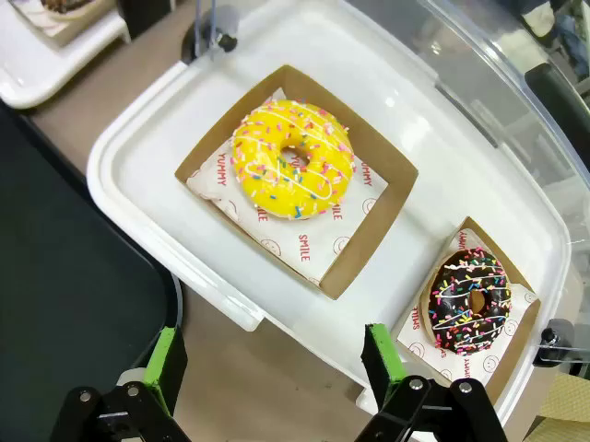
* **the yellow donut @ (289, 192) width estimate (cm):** 9.0
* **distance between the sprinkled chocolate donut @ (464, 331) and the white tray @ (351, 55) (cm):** 28.0
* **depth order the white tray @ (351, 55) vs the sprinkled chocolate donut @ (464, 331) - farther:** white tray
